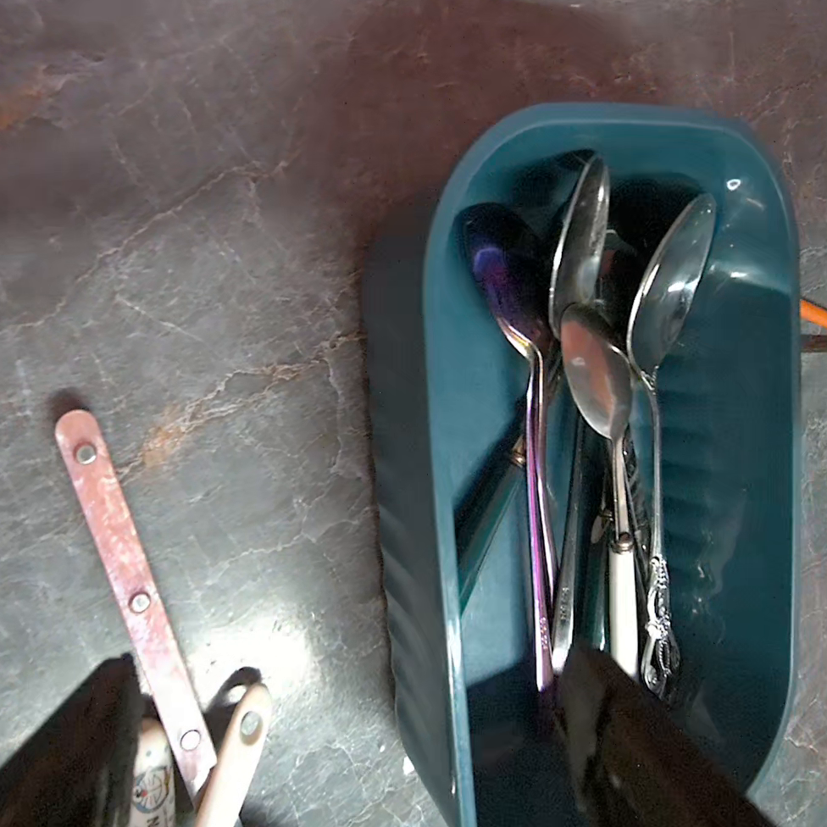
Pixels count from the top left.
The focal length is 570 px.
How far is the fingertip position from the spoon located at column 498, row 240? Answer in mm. 166 mm
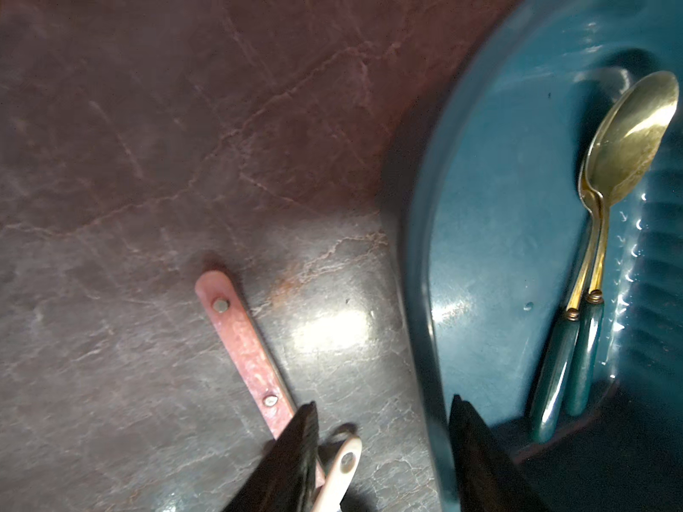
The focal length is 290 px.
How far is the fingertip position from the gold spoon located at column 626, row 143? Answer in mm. 147 mm
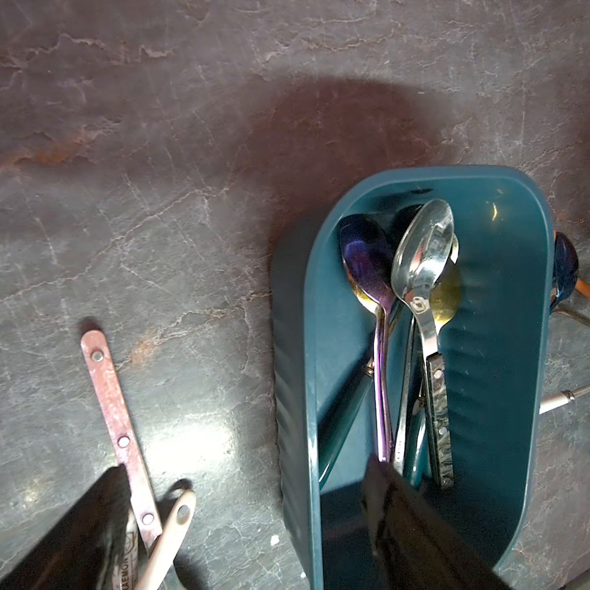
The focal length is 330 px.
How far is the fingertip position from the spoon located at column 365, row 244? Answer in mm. 158 mm
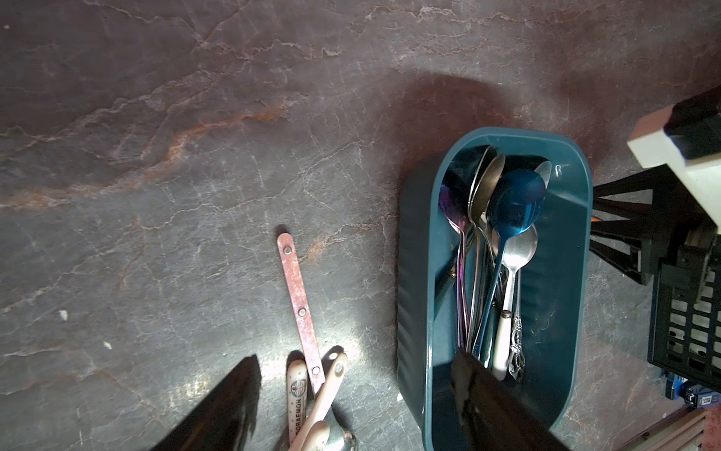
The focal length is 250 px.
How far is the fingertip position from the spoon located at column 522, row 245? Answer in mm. 201 mm
